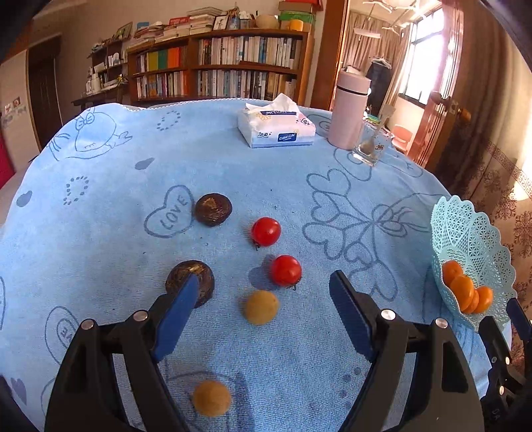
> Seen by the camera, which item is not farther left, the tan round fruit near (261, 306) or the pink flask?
the pink flask
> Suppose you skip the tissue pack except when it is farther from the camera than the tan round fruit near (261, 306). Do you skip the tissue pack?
no
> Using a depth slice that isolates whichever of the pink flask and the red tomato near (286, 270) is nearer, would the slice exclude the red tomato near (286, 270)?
no
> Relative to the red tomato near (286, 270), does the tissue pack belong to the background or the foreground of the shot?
the background
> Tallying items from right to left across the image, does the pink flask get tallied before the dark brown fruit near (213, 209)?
yes
